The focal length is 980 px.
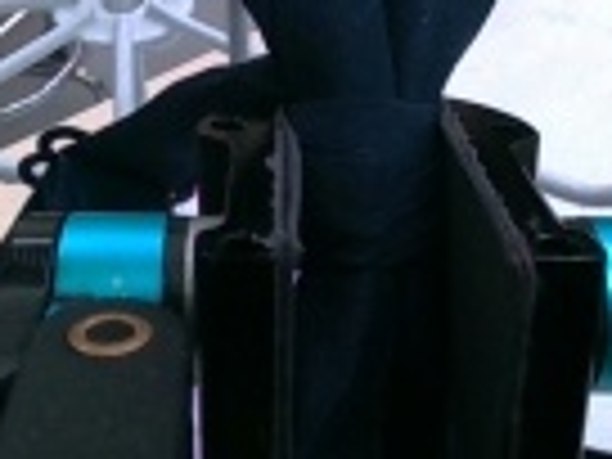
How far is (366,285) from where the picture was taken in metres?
0.086

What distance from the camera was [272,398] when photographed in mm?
79

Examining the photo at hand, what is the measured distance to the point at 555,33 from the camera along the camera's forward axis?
0.521m

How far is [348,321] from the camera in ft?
0.284

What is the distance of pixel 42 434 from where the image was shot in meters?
0.062

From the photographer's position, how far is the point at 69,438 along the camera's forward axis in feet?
0.201
